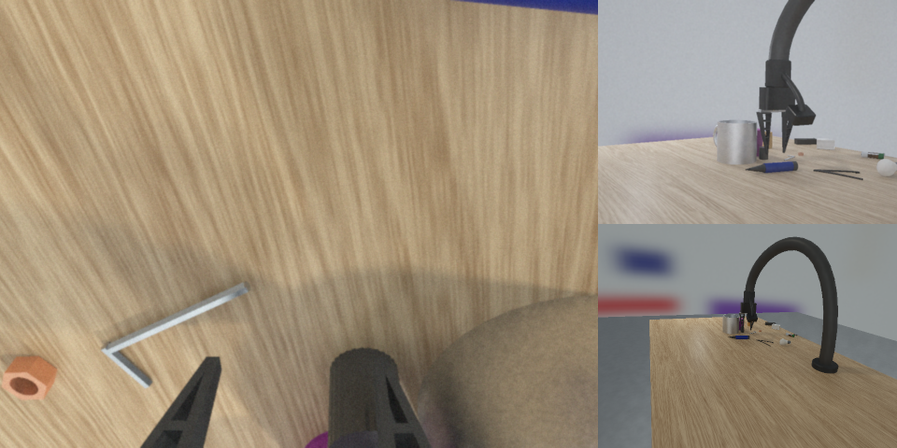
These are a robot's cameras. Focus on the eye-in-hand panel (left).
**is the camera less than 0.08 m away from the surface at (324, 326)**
no

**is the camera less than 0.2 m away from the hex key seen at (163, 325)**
yes

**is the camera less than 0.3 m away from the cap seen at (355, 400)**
yes

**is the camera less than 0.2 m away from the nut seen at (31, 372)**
yes

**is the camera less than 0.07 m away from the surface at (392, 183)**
no

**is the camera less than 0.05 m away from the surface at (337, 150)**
no

